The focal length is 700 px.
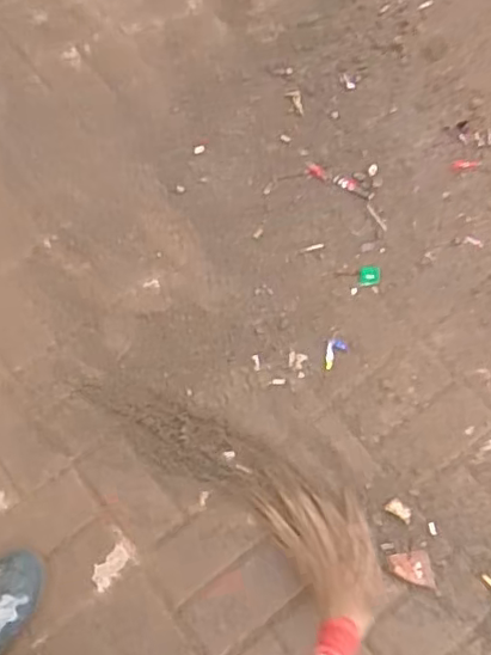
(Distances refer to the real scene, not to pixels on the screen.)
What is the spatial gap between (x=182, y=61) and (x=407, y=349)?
0.86 m

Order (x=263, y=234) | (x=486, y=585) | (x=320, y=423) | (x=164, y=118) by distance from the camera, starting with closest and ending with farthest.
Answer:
(x=486, y=585) < (x=320, y=423) < (x=263, y=234) < (x=164, y=118)

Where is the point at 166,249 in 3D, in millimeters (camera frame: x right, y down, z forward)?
(-159, -157, 1428)

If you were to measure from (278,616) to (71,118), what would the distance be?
1143mm

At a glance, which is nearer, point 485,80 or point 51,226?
point 51,226

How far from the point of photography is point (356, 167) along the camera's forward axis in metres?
1.50

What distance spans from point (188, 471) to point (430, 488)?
42.2 cm

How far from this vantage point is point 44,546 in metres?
1.18

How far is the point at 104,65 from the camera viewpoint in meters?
1.67

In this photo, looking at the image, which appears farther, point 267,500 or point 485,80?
point 485,80

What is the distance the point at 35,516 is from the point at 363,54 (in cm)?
125.5

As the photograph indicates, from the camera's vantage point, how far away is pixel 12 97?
1629mm

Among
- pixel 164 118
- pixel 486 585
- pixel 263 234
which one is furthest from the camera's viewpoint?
pixel 164 118

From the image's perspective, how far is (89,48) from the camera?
169.4cm

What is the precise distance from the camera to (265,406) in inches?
49.47

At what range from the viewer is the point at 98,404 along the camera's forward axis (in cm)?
128.0

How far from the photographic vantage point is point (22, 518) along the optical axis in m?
1.21

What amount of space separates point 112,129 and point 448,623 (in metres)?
1.21

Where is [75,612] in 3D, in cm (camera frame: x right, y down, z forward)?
(-28.0, 47.0, 113.3)

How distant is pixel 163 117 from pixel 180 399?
684 mm

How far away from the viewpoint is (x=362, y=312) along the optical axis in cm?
133.8

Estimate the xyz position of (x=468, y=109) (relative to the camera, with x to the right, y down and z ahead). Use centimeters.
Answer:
(50.1, -48.6, 158.1)

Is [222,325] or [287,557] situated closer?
[287,557]
